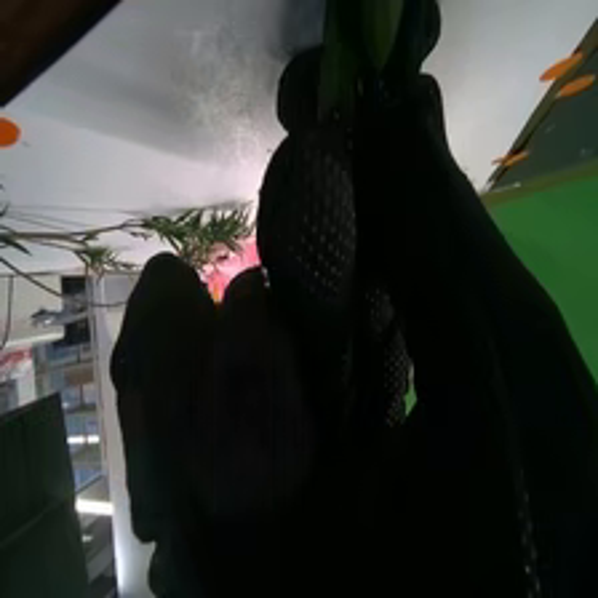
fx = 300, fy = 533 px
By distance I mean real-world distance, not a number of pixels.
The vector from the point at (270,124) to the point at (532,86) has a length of eleven centimetres.
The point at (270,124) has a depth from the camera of eleven centimetres.
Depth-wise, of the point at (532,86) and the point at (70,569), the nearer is the point at (532,86).
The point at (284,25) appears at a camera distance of seven centimetres.
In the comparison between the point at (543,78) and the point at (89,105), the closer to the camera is the point at (89,105).
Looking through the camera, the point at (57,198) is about twelve centimetres away.
